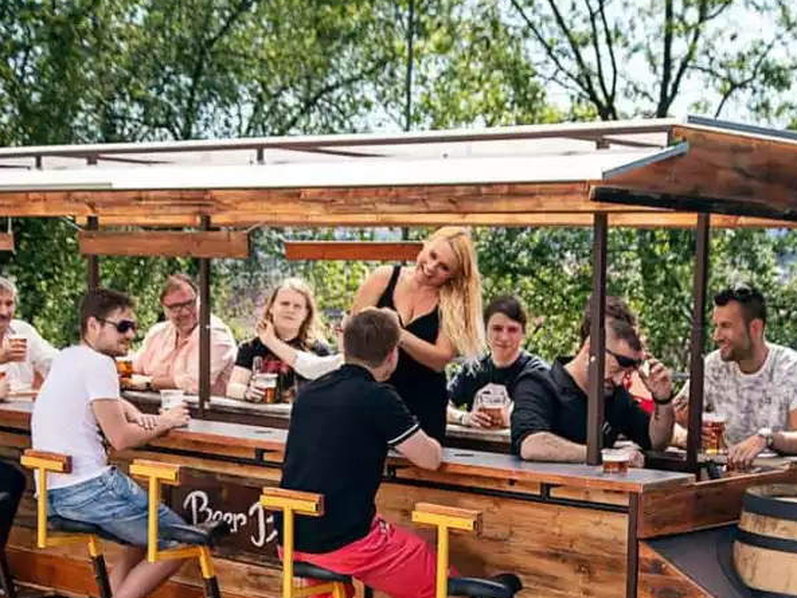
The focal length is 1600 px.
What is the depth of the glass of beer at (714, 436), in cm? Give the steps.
Opposite edges: (713, 412), (713, 454)
True size ~ 14.8 cm
Size in the image = 454 - 412 = 42 px
Depth = focal length * true size / size in the image = 1600 * 14.8 / 42 = 563.8 cm
